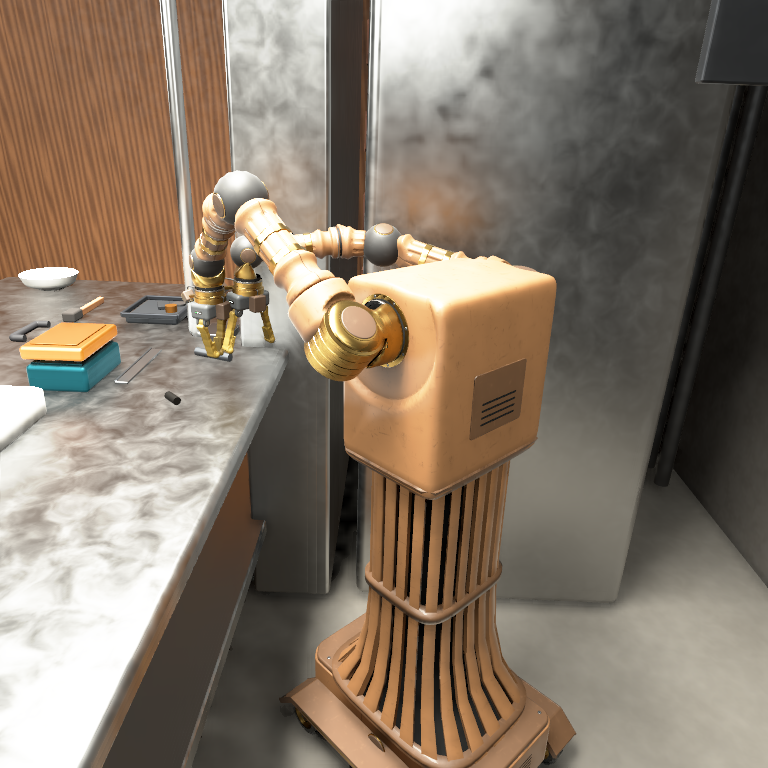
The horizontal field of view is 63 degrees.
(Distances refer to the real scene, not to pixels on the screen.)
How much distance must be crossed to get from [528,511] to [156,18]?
124.77 inches

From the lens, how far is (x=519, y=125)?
1449 millimetres

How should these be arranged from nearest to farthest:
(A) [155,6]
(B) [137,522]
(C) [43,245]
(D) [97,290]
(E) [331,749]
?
(B) [137,522]
(E) [331,749]
(D) [97,290]
(A) [155,6]
(C) [43,245]

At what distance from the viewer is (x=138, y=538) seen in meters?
0.89

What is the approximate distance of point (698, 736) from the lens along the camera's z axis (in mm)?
1582

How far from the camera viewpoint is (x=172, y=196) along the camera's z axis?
363.2cm

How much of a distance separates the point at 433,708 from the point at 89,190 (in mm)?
3481

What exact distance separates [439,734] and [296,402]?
0.87m

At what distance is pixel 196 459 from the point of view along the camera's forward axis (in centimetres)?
109.9

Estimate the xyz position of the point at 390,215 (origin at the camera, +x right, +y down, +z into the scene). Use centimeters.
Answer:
(1.6, -41.7, 153.5)

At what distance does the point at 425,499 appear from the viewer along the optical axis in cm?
112.4

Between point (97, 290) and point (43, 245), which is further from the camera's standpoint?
point (43, 245)

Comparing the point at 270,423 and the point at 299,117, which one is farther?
the point at 270,423

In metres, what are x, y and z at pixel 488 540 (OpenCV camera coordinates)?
(0.212, 0.317, 1.257)

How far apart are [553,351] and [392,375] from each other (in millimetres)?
759

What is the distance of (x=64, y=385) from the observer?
4.352ft

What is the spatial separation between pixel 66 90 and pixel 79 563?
3.46 metres

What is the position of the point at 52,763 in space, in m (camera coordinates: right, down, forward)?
(-0.310, 0.355, 0.580)

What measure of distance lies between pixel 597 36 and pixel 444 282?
2.566ft

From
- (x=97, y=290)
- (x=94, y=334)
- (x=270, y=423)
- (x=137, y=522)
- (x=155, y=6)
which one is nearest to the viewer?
(x=137, y=522)

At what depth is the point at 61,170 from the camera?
358.8 centimetres

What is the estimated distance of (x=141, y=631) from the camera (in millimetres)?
732

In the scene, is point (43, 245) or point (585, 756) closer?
point (585, 756)
